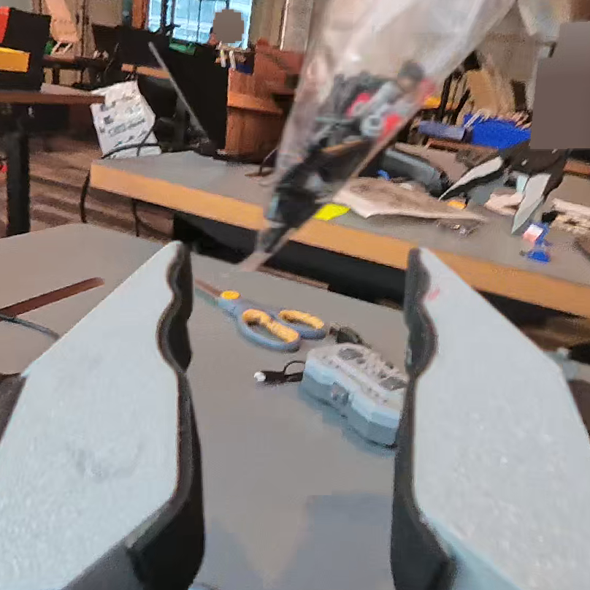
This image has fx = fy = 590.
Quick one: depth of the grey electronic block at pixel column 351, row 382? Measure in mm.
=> It's about 423 mm away.
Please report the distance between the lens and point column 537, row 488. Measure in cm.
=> Estimated at 7.3 cm.
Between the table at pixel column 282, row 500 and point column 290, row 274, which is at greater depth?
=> I'd go with point column 290, row 274.
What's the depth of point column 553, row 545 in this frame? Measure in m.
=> Its depth is about 0.067 m.
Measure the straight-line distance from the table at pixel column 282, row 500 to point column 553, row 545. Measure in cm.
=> 29.3 cm or so.
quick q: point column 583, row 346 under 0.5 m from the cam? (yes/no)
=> No.
